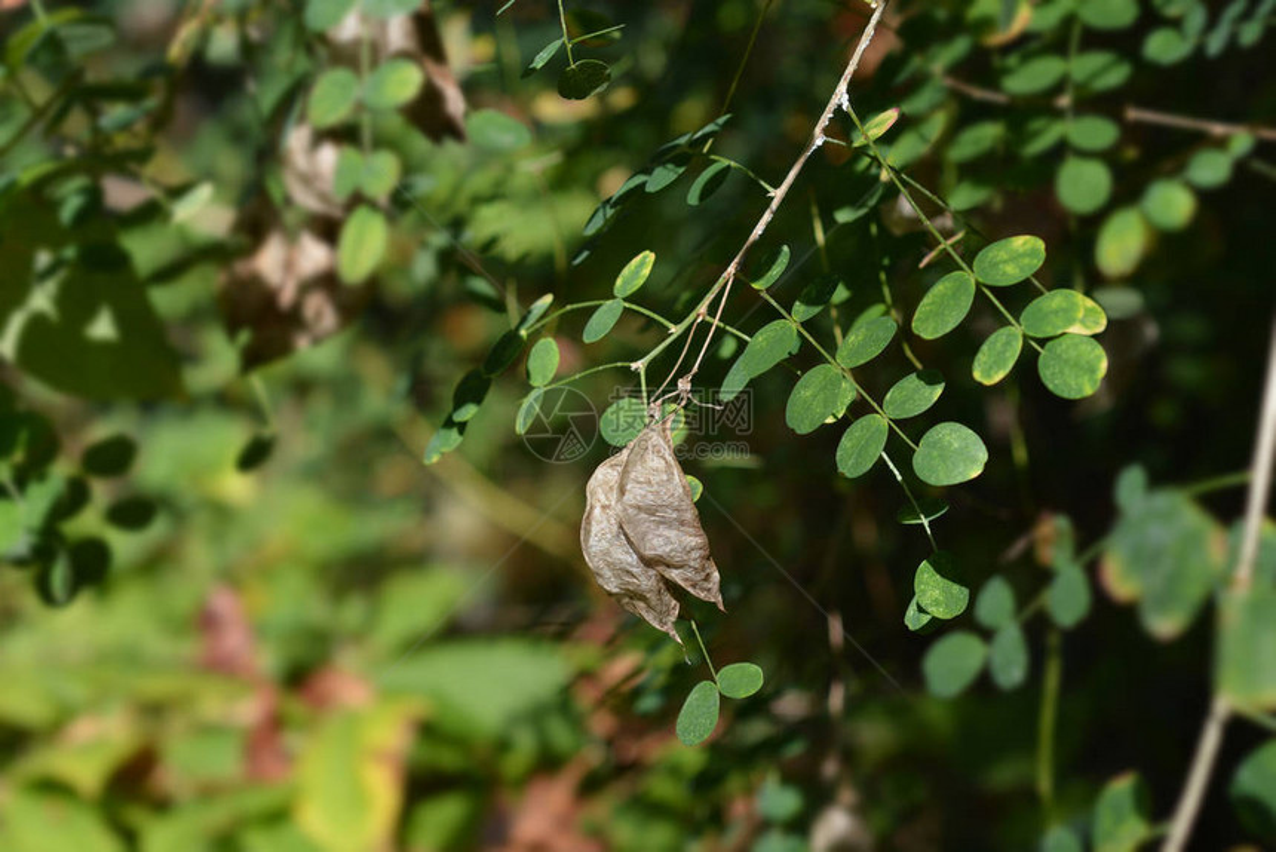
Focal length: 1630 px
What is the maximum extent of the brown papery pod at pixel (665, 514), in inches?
2.1

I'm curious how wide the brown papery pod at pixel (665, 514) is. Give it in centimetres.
2.2

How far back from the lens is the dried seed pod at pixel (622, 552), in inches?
18.8

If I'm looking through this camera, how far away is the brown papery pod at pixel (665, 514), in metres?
0.465

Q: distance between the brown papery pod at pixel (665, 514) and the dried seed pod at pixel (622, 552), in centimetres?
2.2

